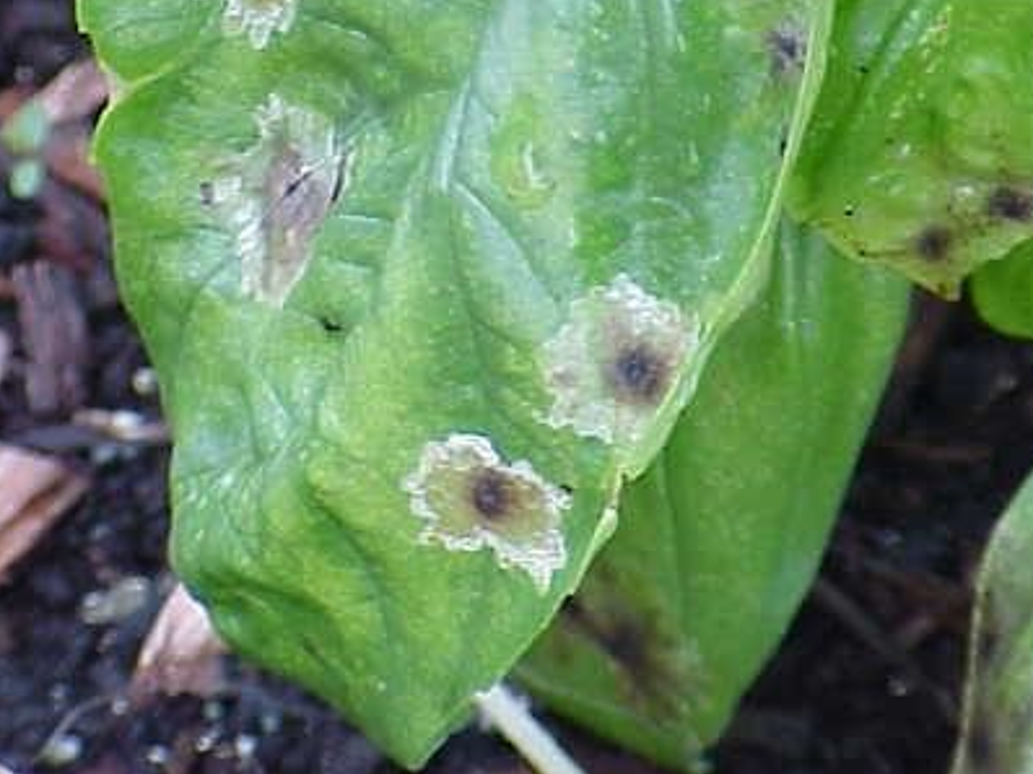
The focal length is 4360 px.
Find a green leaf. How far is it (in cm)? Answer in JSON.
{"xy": [728, 512], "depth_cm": 34.9}
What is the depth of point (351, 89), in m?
0.324
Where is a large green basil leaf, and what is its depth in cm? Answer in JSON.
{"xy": [948, 19], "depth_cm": 32.1}
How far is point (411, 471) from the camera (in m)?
0.320
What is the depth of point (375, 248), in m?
0.321
